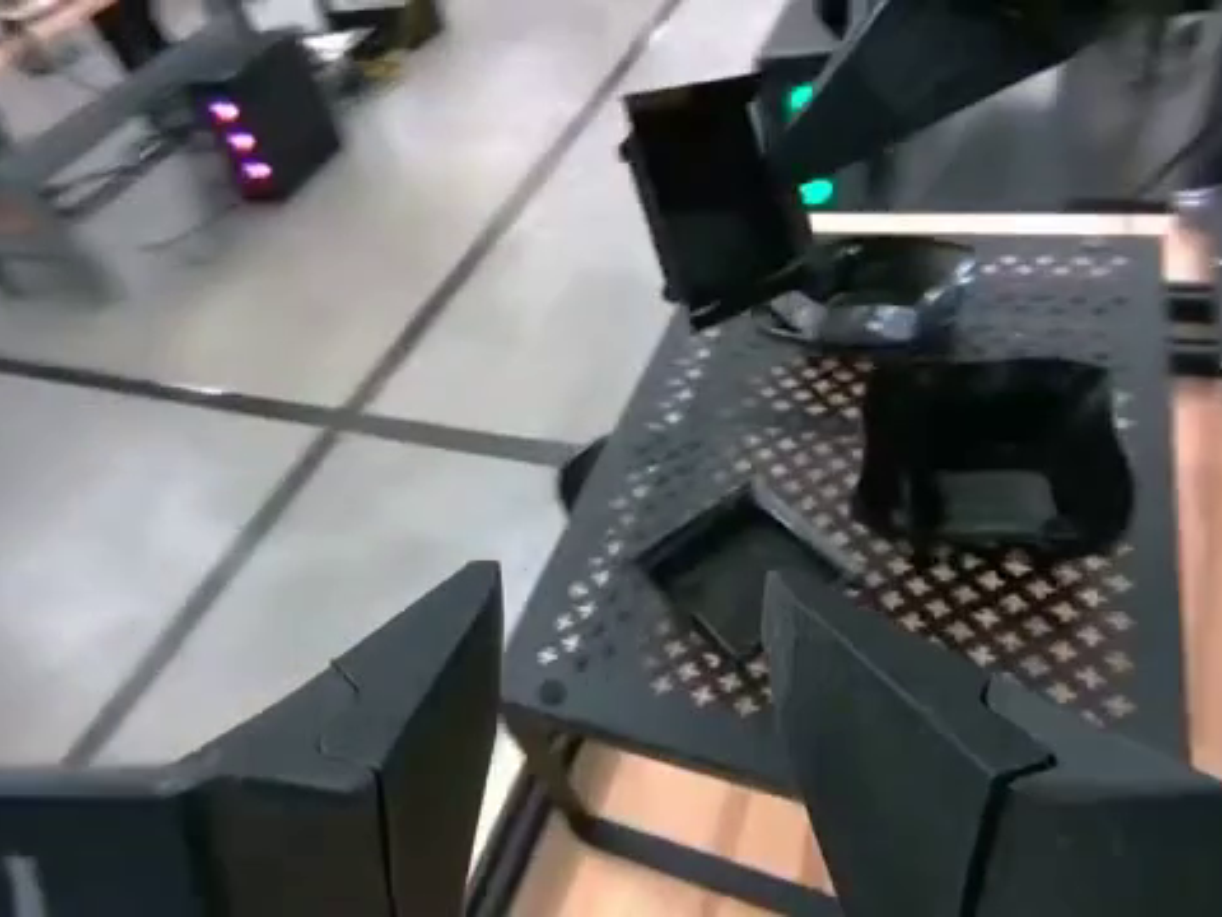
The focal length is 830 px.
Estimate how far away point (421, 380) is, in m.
2.15
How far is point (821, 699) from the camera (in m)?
0.09
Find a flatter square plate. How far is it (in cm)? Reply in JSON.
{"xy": [716, 566], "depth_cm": 31.9}
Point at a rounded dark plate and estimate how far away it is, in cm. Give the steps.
Location: (994, 447)
Opposite edges: (991, 548), (1002, 360)
Apparent size = sqrt((1002 - 991)^2 + (548 - 360)^2) = 188 px
Physical size ≈ 7.3 cm
Distance from the camera = focal length * physical size / apparent size = 830 * 7.3 / 188 = 32.2 cm
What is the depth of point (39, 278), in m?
3.17
